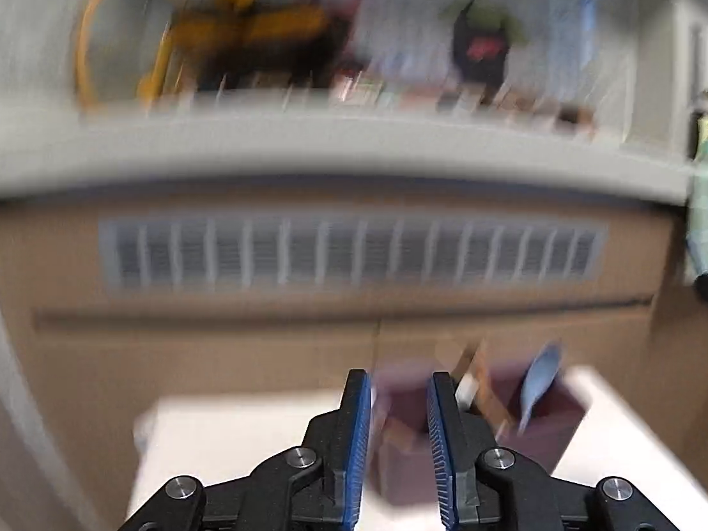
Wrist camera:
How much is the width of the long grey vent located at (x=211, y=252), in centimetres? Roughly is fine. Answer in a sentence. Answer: Side to side, the width of the long grey vent located at (x=211, y=252) is about 8 cm.
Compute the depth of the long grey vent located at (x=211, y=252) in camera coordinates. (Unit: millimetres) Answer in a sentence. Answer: In camera coordinates, the long grey vent located at (x=211, y=252) has a depth of 356 mm.
